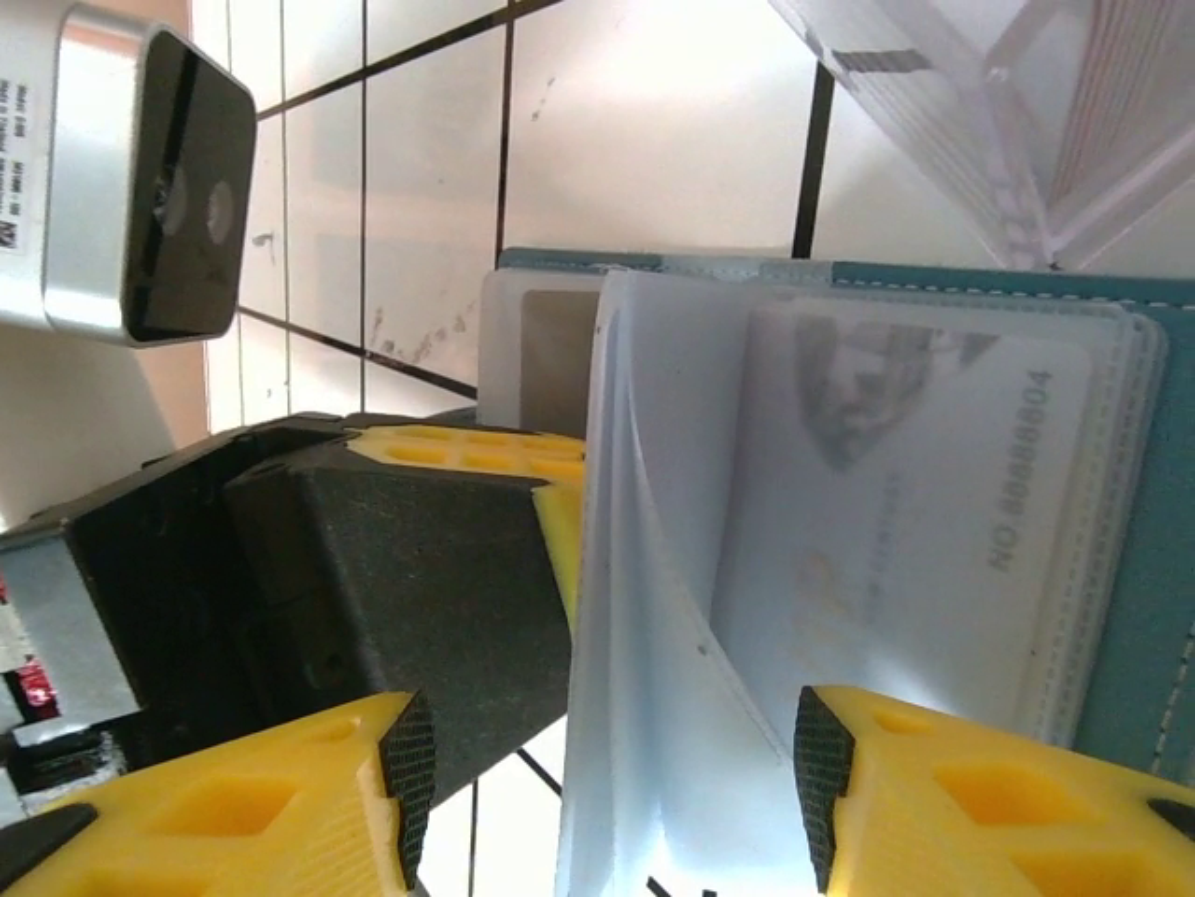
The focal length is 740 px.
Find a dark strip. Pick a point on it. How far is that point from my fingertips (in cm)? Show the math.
Where the fingertips would meet: at (613, 728), depth: about 9.3 cm
Dark strip: at (824, 83), depth: about 11.8 cm
Forward = object depth - fingertip depth = 11.8 - 9.3 = 2.5 cm
Right of the fingertips: about 3.5 cm
Down from the fingertips: about -9.5 cm
Straight-line distance = sqrt(forward^2 + right^2 + down^2) = sqrt(2.5^2 + 3.5^2 + (-9.5)^2) = 10.4 cm
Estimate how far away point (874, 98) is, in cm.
11.2
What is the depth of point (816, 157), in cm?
12.1
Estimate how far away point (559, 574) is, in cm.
10.8
